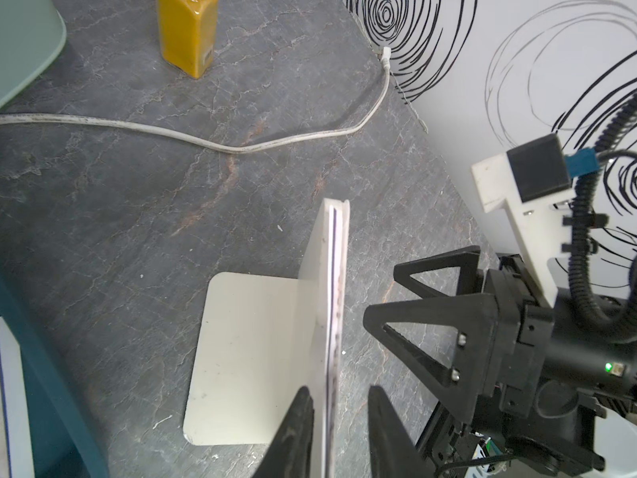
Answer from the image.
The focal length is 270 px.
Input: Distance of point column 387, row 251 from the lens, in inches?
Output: About 15.5 in.
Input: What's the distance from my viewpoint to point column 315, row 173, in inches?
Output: About 14.6 in.
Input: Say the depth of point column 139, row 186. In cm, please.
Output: About 28.0 cm.
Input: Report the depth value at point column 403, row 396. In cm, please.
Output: About 34.9 cm.
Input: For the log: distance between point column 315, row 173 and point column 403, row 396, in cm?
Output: About 30.8 cm.
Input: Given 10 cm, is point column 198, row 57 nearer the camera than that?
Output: No.
